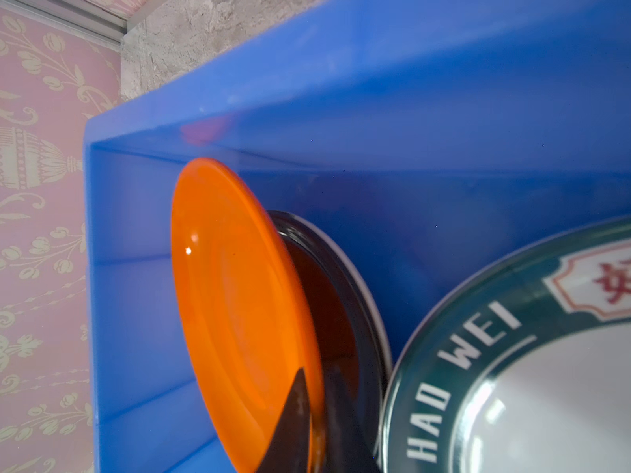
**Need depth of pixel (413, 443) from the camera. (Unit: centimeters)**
10.6 centimeters.

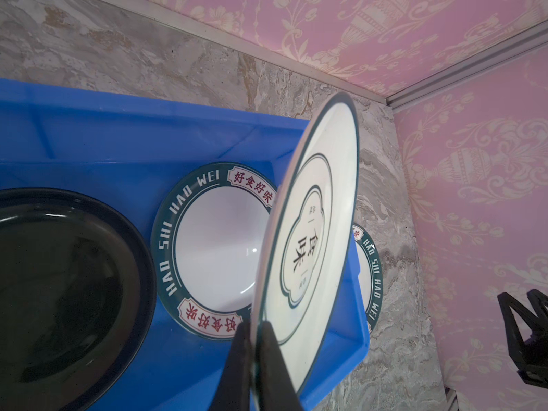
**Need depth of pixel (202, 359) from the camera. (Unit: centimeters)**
23.4 centimeters.

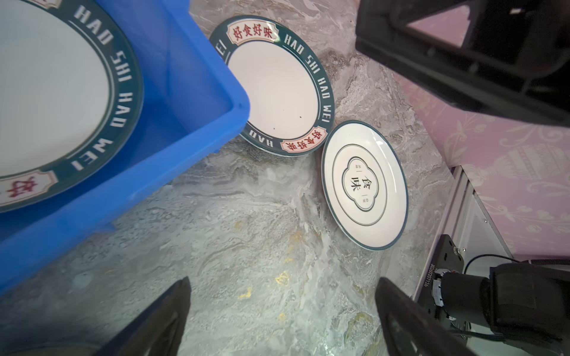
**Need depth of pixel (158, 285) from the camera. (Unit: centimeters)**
16.6 centimeters.

